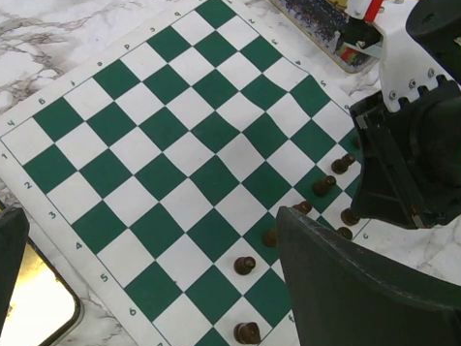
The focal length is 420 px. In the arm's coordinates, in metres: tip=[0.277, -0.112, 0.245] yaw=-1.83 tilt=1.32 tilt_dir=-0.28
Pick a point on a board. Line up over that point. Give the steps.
Board: pixel (182, 138)
Where the gripper would land: (135, 301)
Gap right in the picture ≈ 0.042 m
Gap up in the picture ≈ 0.156 m
Picture right, in the arm's axes = (cos(yaw), sin(yaw)) = (cos(-1.83), sin(-1.83)) = (-0.256, -0.967)
Picture up, in the arm's axes = (-sin(yaw), cos(yaw)) = (0.967, -0.256)
Move = gap right * picture right + gap up * picture up = 0.042 * (-0.256, -0.967) + 0.156 * (0.967, -0.256) = (0.140, -0.081) m
Target = tip + move = (0.277, -0.112) + (0.140, -0.081) = (0.417, -0.193) m
Distance to move = sqrt(0.140^2 + (-0.081)^2) = 0.162 m
Lined up to begin with (within 0.02 m)? 0.162 >= 0.02, so no
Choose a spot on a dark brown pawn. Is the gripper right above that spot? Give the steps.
Dark brown pawn: pixel (324, 184)
Where the gripper would land: (135, 301)
Gap right in the picture ≈ 0.178 m
Gap up in the picture ≈ 0.107 m
Picture right, in the arm's axes = (cos(yaw), sin(yaw)) = (cos(-1.83), sin(-1.83)) = (-0.256, -0.967)
Picture up, in the arm's axes = (-sin(yaw), cos(yaw)) = (0.967, -0.256)
Move = gap right * picture right + gap up * picture up = 0.178 * (-0.256, -0.967) + 0.107 * (0.967, -0.256) = (0.058, -0.200) m
Target = tip + move = (0.277, -0.112) + (0.058, -0.200) = (0.335, -0.312) m
Distance to move = sqrt(0.058^2 + (-0.200)^2) = 0.208 m
Lined up (within 0.02 m)? 0.208 >= 0.02, so no
